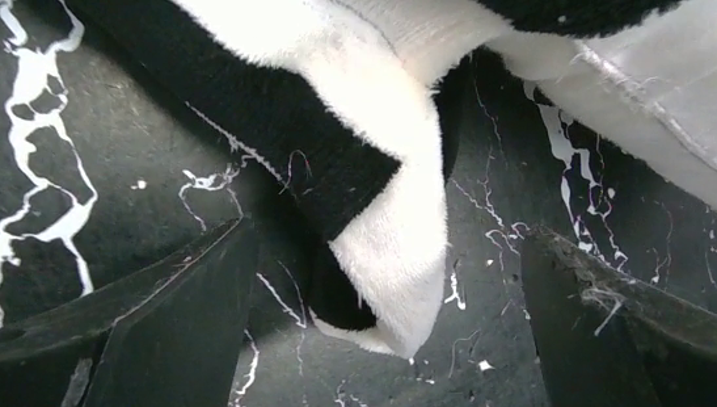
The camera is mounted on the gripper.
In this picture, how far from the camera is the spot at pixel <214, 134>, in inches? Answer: Roughly 7.6 in.
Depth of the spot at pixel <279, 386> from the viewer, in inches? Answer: 8.1 in, roughly.
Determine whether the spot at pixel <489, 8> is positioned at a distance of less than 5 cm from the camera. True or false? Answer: False
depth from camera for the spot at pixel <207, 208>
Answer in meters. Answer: 0.193 m from the camera.
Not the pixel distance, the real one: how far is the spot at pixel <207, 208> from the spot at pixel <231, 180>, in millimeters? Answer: About 12 mm.
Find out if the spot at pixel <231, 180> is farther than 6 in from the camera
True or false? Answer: True
